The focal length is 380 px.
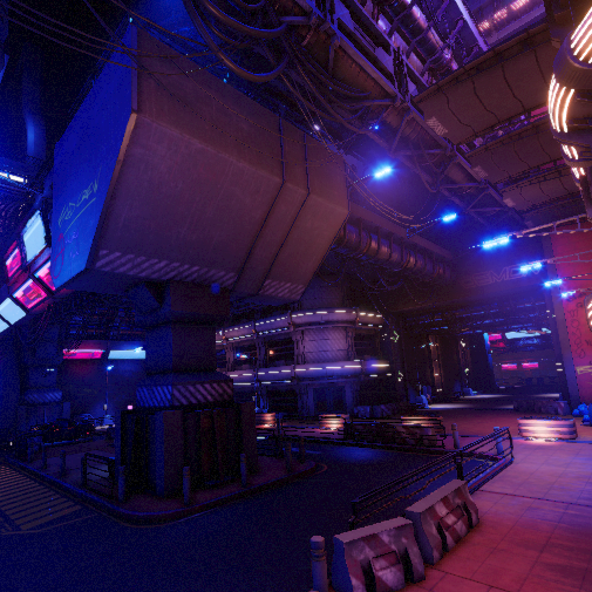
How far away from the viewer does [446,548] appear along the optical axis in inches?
277

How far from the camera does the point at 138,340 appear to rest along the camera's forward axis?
42.3m

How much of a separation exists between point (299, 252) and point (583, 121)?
10592mm

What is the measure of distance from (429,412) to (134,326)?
31166 mm

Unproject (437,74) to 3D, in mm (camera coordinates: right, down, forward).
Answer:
(6890, -10745, 19437)

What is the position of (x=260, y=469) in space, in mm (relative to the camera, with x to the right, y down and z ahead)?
(-1429, 6998, 14563)

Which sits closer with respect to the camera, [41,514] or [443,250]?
[41,514]

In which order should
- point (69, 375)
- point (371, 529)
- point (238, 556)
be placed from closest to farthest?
point (371, 529) → point (238, 556) → point (69, 375)

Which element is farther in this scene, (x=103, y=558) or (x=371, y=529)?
(x=103, y=558)

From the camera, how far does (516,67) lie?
12514mm

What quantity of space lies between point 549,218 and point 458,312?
12.4 metres

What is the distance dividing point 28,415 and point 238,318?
20.5m

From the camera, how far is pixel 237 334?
124 feet

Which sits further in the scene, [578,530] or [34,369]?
[34,369]

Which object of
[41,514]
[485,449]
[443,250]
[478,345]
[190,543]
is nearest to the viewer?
[190,543]

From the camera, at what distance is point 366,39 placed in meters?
14.2

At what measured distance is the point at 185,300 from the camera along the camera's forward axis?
14.1m

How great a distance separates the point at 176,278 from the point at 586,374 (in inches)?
1020

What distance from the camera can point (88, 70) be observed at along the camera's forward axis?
2378 inches

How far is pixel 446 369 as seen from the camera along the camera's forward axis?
4540 cm

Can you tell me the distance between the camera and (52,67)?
56269 mm

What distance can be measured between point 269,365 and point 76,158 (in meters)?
25.6

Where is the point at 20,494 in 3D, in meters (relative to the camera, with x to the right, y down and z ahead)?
(-10.63, 7.66, 13.57)
